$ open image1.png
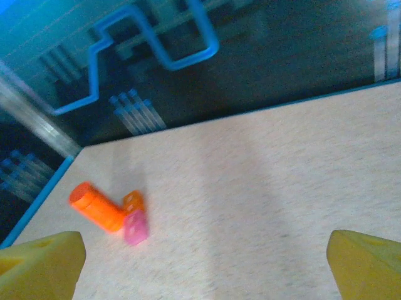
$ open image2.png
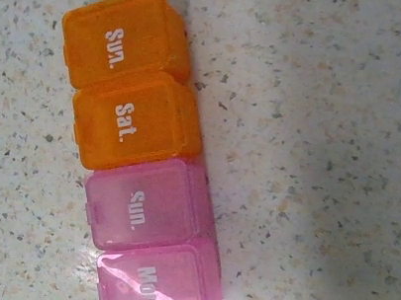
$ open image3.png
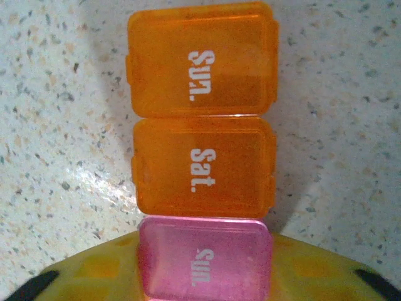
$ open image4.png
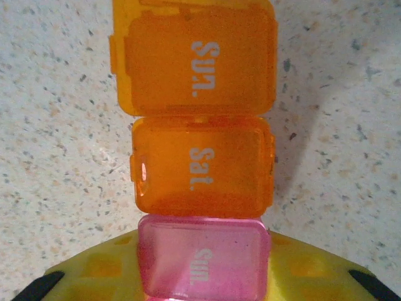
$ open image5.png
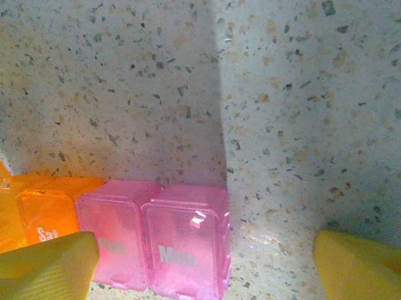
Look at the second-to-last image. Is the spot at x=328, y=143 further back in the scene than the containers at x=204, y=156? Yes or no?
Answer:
Yes.
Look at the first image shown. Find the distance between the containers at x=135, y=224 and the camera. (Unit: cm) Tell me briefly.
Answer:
From the lens, the containers at x=135, y=224 are about 44.9cm away.
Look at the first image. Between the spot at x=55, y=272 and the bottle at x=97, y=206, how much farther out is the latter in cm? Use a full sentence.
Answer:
The range offset of the bottle at x=97, y=206 beyond the spot at x=55, y=272 is 37.3cm.
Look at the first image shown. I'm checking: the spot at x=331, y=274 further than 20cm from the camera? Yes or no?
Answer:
Yes.
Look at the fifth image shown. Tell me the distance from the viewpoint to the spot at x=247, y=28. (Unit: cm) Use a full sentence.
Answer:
The z-distance from the camera to the spot at x=247, y=28 is 8.2cm.
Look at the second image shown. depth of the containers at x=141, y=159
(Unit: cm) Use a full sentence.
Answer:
The camera sees the containers at x=141, y=159 at a depth of 13.2cm.
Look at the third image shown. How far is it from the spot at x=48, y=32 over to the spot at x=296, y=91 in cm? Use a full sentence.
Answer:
The 3D distance between the spot at x=48, y=32 and the spot at x=296, y=91 comes to 9.5cm.
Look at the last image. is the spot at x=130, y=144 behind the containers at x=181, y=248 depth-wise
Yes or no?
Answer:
Yes.
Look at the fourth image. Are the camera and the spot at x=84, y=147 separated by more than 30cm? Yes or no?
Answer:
No.
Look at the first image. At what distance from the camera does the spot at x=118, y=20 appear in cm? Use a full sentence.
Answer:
Relative to the camera, the spot at x=118, y=20 sits at a depth of 49.3cm.
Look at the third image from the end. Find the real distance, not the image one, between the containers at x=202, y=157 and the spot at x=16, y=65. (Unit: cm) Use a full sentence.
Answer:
distance from the containers at x=202, y=157 to the spot at x=16, y=65 is roughly 8.7cm
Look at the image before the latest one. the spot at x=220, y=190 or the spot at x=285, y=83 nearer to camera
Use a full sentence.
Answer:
Of the spot at x=220, y=190 and the spot at x=285, y=83, the lower depth value goes to the spot at x=220, y=190.
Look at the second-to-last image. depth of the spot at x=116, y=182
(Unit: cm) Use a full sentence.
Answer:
The distance between the lens and the spot at x=116, y=182 is 12.3cm.
